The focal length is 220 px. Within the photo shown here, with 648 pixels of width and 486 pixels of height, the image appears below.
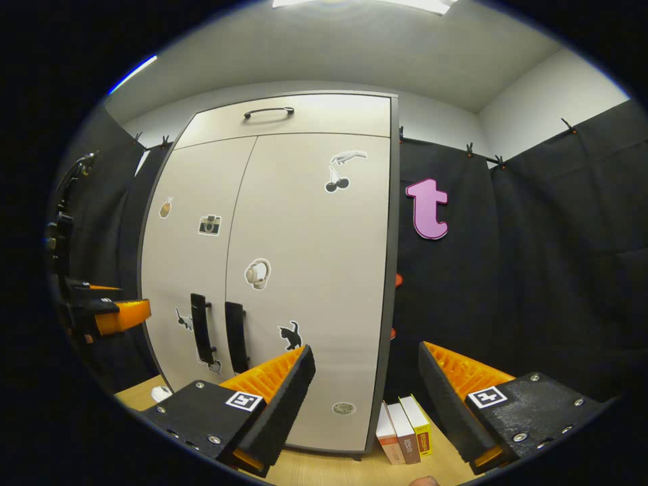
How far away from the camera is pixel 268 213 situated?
310 millimetres

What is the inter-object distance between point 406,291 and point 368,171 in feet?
1.694

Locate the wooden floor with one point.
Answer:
(335,467)

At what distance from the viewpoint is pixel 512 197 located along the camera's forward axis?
627 mm

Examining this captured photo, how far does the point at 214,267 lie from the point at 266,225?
0.115 metres

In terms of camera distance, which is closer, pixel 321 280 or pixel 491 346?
pixel 321 280

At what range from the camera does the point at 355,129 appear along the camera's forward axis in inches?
12.93

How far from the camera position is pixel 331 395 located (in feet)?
0.836

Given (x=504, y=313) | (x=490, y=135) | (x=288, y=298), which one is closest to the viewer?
(x=288, y=298)

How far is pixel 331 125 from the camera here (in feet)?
1.099

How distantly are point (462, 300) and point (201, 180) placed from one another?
35.09 inches

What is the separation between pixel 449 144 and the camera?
94.5cm

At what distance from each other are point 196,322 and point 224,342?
6.0 centimetres

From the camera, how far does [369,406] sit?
24.7cm

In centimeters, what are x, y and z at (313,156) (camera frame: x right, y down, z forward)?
(-2.2, -16.0, 32.3)

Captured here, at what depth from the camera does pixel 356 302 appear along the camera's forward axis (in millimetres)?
278

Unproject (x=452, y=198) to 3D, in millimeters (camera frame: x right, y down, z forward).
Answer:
(494, -204, 706)

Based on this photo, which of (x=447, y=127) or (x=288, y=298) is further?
(x=447, y=127)
